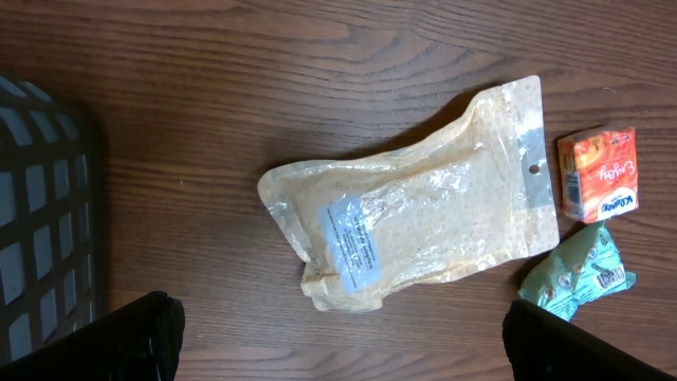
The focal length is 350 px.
Prompt: Pushing the teal packet seen at 582,274 rightward: does that bring it nearer the image centre?
Response: no

Prompt: Pushing it away from the image centre, which direction does the small orange packet seen at 598,155 go: right or left?
Response: right

Prompt: After mirroring the image left-to-right, which would appear higher, the small orange packet seen at 598,155 or the teal packet seen at 582,274?
Response: the small orange packet

